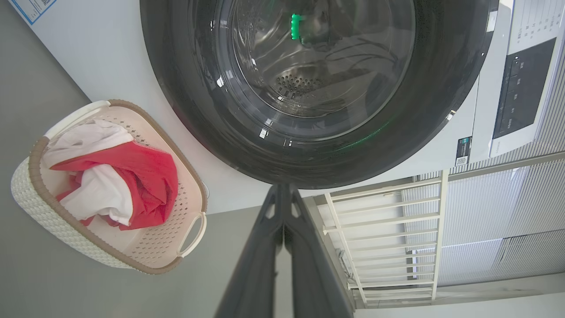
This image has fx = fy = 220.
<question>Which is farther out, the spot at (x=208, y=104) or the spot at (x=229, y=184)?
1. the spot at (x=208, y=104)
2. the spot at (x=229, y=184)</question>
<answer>2.</answer>
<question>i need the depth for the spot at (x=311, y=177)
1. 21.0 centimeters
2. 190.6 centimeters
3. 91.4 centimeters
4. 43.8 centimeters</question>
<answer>4.</answer>
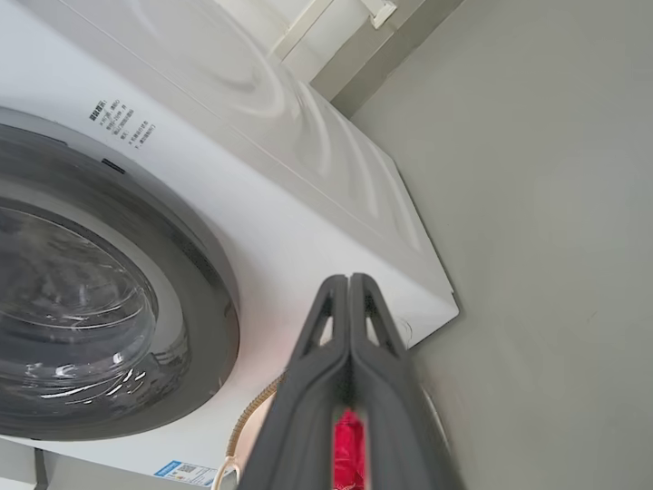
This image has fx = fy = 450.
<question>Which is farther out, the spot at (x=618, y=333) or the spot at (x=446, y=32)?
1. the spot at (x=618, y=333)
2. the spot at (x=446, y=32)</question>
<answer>2.</answer>
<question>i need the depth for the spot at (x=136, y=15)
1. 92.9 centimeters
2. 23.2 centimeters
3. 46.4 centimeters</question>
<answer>3.</answer>
